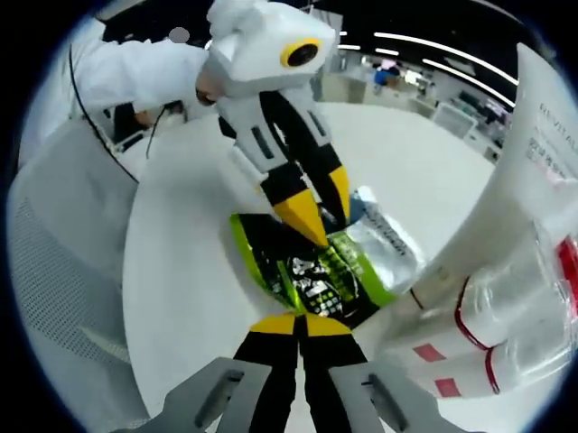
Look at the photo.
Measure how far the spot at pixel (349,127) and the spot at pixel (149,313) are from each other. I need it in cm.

47.4 centimetres

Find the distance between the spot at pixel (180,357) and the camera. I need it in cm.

8.9 centimetres

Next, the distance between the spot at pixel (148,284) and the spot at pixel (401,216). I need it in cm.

27.0 centimetres

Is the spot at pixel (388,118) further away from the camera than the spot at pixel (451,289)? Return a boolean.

true

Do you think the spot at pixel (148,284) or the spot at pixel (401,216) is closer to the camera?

the spot at pixel (148,284)

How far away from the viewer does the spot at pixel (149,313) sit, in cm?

10.5 centimetres

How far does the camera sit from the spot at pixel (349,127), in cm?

39.0 centimetres

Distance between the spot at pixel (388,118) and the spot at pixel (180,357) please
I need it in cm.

73.3 centimetres

